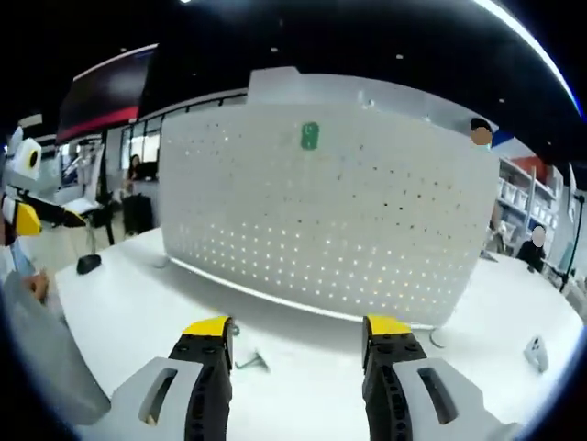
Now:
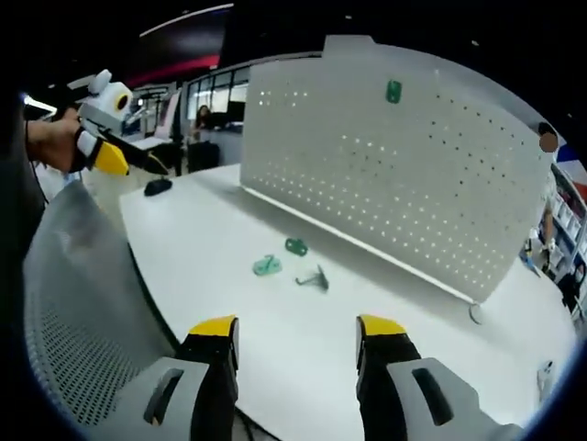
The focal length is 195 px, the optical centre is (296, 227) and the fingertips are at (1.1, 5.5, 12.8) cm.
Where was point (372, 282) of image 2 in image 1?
[311, 346]
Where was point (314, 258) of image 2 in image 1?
[248, 336]
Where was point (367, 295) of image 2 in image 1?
[312, 360]
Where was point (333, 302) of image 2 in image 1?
[277, 380]
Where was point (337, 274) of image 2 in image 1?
[275, 347]
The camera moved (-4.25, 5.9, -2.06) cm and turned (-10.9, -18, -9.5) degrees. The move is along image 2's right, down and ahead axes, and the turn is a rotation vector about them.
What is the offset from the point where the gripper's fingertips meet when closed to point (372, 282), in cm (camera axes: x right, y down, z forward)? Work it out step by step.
Match in image 1: (311, 346)
Lens distortion: too large to triangulate
Estimated depth ≈ 30.9 cm
Right of the camera ≈ 13.1 cm
Down from the camera ≈ 9.5 cm
Offset = (right, down, depth) − fingertips = (13.1, 9.5, 30.9) − (1.1, 5.5, 12.8) = (12.0, 4.0, 18.1) cm
Between the fingers? no
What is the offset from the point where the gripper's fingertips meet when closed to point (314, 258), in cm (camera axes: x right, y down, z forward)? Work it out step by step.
Match in image 1: (248, 336)
Lens distortion: too large to triangulate
Estimated depth ≈ 34.3 cm
Right of the camera ≈ 3.1 cm
Down from the camera ≈ 5.6 cm
Offset = (right, down, depth) − fingertips = (3.1, 5.6, 34.3) − (1.1, 5.5, 12.8) = (2.0, 0.1, 21.5) cm
Between the fingers? no
